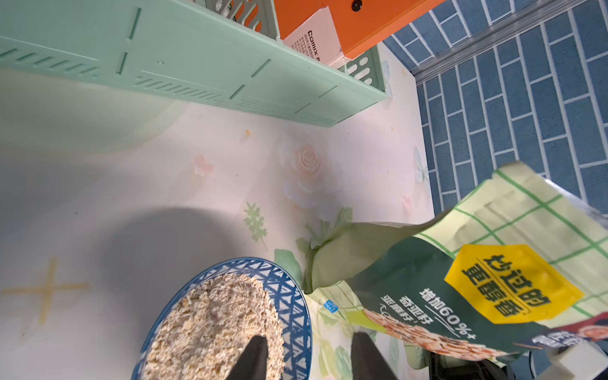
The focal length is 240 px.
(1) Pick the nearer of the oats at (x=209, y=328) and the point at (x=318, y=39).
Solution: The oats at (x=209, y=328).
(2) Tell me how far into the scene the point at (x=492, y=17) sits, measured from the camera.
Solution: 53.4 centimeters.
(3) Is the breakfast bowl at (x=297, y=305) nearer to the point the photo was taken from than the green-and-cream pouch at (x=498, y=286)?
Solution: No.
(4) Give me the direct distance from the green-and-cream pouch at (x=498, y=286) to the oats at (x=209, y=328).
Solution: 15.6 centimeters.
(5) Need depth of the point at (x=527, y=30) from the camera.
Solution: 52.9 centimeters.
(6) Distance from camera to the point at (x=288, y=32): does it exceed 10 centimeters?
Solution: Yes.
